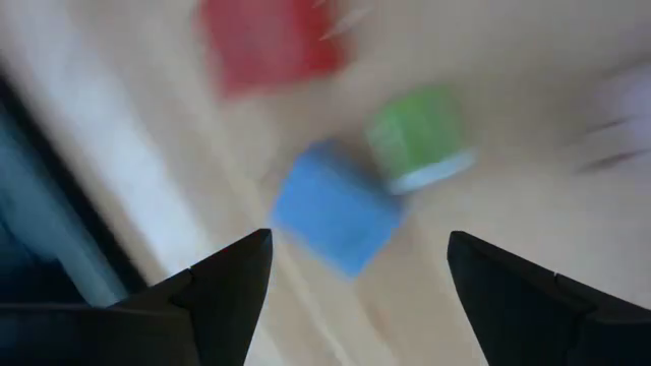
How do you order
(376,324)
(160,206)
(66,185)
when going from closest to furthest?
(376,324) → (160,206) → (66,185)

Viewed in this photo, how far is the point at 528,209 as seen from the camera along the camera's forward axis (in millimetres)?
147

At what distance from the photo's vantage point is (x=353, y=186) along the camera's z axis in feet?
0.499

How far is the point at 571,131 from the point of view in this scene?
0.428ft

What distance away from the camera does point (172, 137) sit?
21.7cm

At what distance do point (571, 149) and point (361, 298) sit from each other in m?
0.134

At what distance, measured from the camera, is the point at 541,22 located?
0.402 feet

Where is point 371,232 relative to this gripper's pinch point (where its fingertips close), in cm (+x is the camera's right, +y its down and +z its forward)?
(1.0, 0.2, 4.2)

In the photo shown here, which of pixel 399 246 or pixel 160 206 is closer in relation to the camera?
pixel 399 246

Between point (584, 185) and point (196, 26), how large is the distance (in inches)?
8.06

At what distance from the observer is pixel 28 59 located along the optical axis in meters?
0.246

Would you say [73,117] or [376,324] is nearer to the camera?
[376,324]

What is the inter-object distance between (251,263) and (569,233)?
138 mm

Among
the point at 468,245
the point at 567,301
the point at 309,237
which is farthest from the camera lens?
the point at 309,237

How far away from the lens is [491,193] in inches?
5.93

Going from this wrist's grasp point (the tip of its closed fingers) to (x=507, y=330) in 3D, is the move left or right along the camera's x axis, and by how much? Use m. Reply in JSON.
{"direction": "right", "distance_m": 0.032}

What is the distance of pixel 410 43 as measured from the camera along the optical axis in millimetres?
143

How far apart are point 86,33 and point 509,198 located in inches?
10.70

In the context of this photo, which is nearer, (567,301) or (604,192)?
(567,301)

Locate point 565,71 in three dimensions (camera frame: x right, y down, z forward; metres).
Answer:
(0.091, -0.044, 0.125)

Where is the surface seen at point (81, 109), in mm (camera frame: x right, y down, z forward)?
(-184, -57, 243)

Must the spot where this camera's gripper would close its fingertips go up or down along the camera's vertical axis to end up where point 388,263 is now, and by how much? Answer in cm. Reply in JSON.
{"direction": "down", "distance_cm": 2.5}

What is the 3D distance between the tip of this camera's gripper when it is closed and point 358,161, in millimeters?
69

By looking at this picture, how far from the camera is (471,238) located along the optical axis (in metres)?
0.098

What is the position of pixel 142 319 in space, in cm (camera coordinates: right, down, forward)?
(-2.6, 1.9, 4.6)

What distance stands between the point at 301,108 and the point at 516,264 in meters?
0.127
